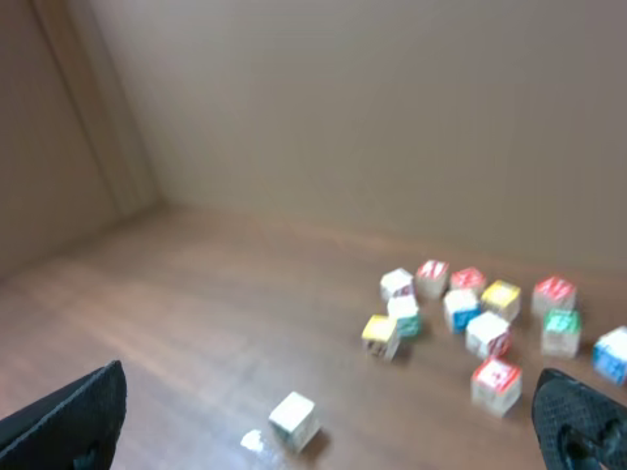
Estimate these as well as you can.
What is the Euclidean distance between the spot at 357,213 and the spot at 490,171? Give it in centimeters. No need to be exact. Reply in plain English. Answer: The distance from the spot at 357,213 to the spot at 490,171 is 24 centimeters.
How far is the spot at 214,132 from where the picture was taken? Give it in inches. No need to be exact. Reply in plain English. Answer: The depth of the spot at 214,132 is 33 inches.
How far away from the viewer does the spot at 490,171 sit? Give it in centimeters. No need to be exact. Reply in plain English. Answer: The estimated depth of the spot at 490,171 from the camera is 53 centimeters.
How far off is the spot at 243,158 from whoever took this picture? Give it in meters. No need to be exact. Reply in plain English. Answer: The camera sees the spot at 243,158 at a depth of 0.82 meters.
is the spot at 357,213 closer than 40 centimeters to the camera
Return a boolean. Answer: False
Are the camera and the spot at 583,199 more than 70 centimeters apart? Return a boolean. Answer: False
